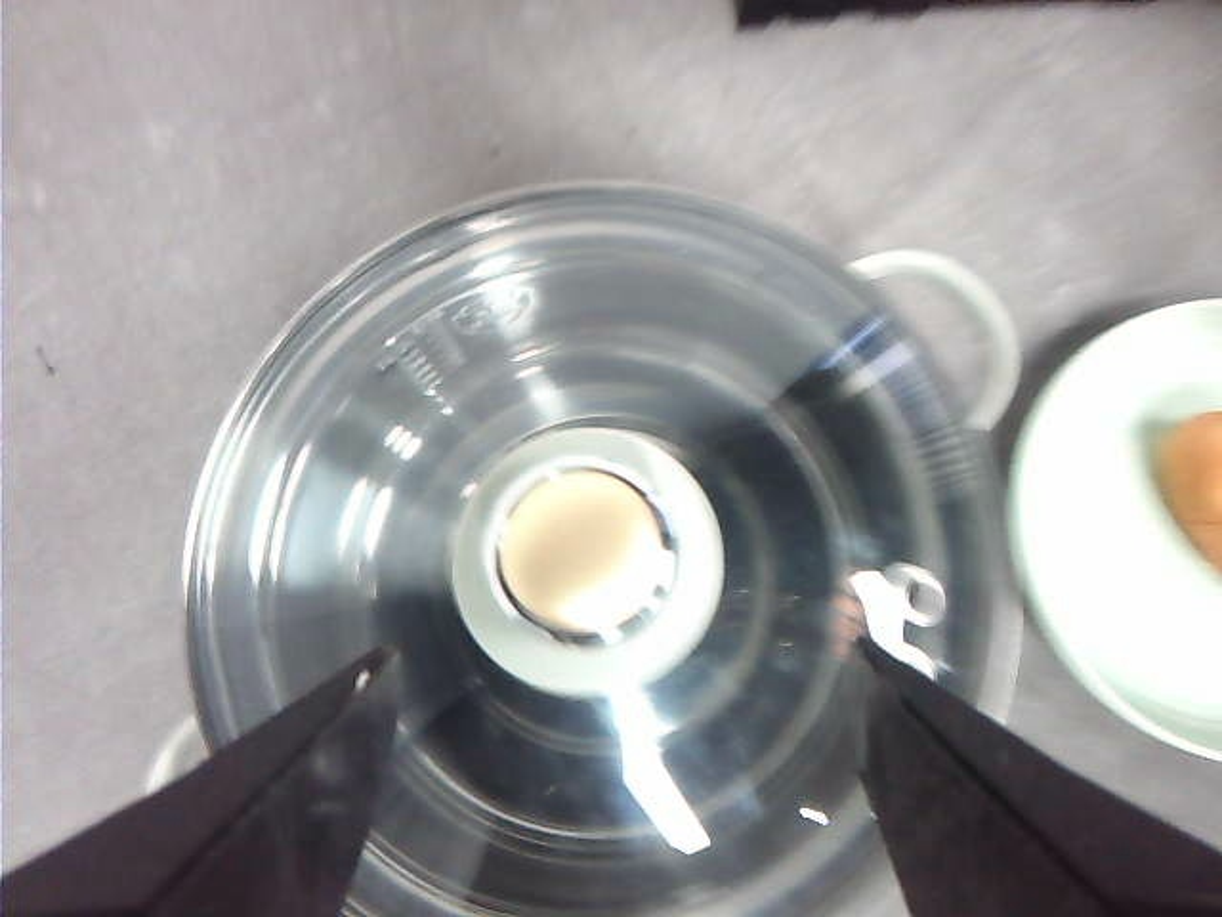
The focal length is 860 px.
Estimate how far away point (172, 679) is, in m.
0.396
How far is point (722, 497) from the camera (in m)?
0.368
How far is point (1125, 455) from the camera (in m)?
0.408
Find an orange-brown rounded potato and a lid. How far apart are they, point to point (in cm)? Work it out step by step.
Orange-brown rounded potato: pixel (1190, 453), depth ≈ 37.8 cm
Lid: pixel (579, 449), depth ≈ 21.5 cm
Offset across the image ≈ 25.4 cm
Depth offset = 37.8 − 21.5 = 16.3 cm
Straight-line distance = √(offset across the image² + depth offset²) = √(25.4² + 16.3²) = 30.2 cm
